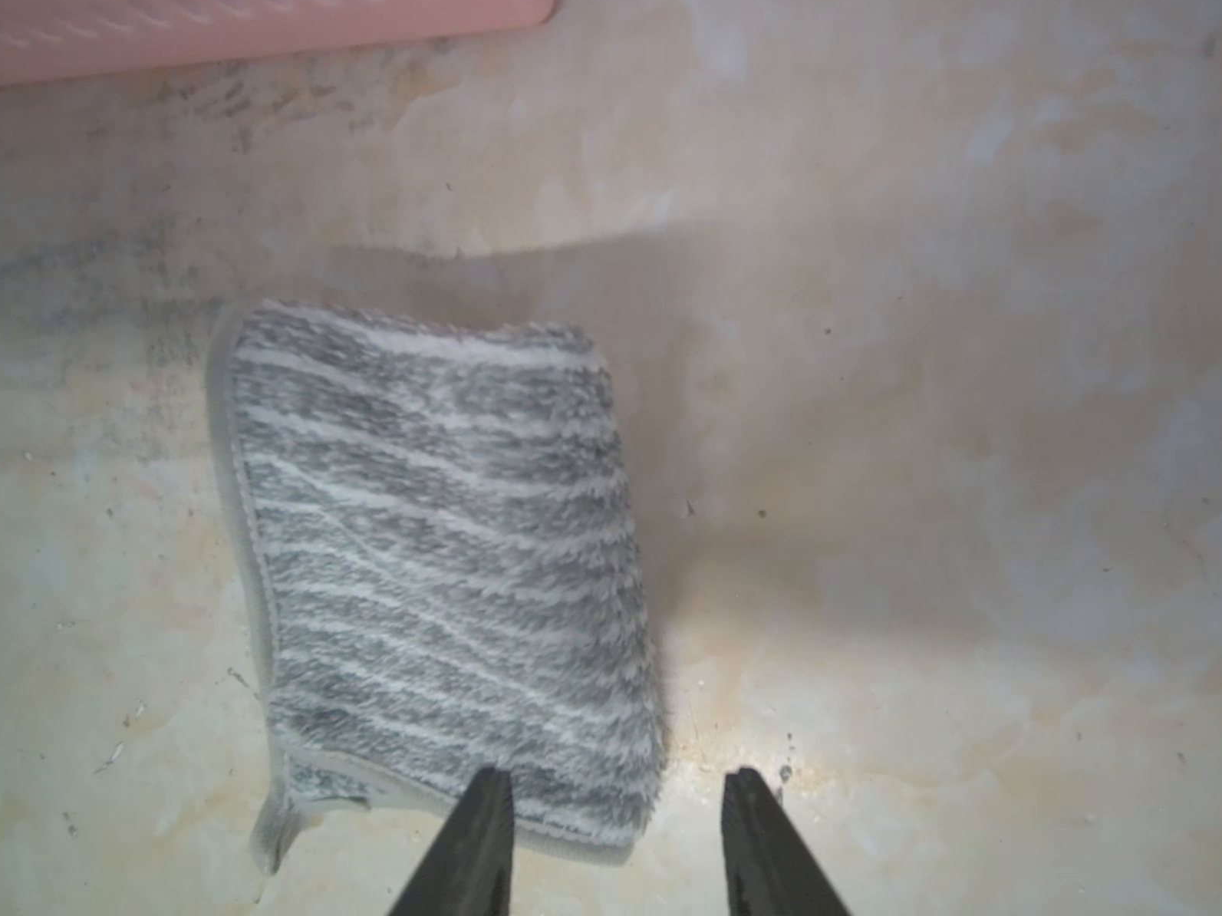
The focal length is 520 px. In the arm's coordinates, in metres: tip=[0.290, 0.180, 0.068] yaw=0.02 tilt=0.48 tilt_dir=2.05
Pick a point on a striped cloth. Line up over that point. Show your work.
Striped cloth: at (425, 482)
Where the gripper would land: (682, 652)
Gap right in the image ≈ -0.056 m
Gap up in the image ≈ 0.047 m
Image right, in the arm's axes = (cos(yaw), sin(yaw)) = (cos(0.02), sin(0.02)) = (1.000, 0.020)
Image up, in the arm's axes = (-sin(yaw), cos(yaw)) = (-0.020, 1.000)
Move = gap right × image right + gap up × image up = -0.056 × (1.000, 0.020) + 0.047 × (-0.020, 1.000) = (-0.057, 0.046) m
Goal = tip + move = (0.290, 0.180) + (-0.057, 0.046) = (0.233, 0.226) m
Length of the move = √((-0.057)² + 0.046²) = 0.073 m
Lined up before the move (within 0.02 m)? 0.073 ≥ 0.02, so no
